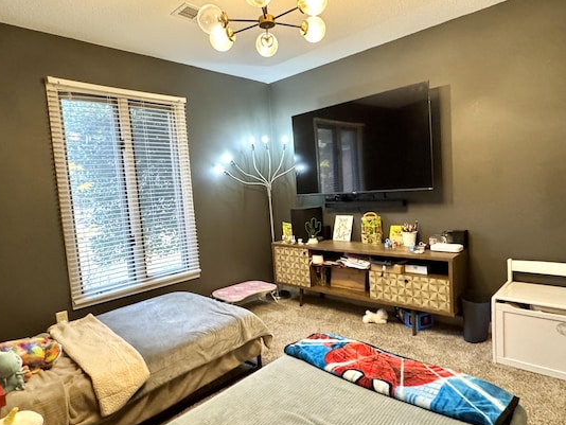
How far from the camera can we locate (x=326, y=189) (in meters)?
3.58

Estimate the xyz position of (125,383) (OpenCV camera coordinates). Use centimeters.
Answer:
(-78, 85, 176)

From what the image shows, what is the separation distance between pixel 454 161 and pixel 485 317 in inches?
49.9

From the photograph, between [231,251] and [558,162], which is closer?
[558,162]

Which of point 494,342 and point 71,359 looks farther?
point 494,342

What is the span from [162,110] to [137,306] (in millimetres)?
1824

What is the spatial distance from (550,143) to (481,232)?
0.80 meters

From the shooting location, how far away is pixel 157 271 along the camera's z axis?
3340 millimetres

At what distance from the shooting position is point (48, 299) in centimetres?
274

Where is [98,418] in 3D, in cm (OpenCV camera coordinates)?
(-88, 98, 168)

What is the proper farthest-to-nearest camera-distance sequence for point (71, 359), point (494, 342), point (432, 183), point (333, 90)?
point (333, 90), point (432, 183), point (494, 342), point (71, 359)

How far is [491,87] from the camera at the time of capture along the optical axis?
8.78ft

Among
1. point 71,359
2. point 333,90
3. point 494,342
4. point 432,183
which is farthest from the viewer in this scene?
point 333,90

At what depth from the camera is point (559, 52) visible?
2372mm

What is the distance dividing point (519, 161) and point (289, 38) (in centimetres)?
209

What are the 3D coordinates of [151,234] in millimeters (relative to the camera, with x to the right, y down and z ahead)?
(-1222, 209, 3301)

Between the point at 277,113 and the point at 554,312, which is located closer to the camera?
the point at 554,312

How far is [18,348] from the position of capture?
1.85m

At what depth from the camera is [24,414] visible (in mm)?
1008

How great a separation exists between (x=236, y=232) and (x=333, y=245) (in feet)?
3.77

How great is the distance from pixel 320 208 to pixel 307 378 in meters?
2.45

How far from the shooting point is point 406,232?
3085 millimetres

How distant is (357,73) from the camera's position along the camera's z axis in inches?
136
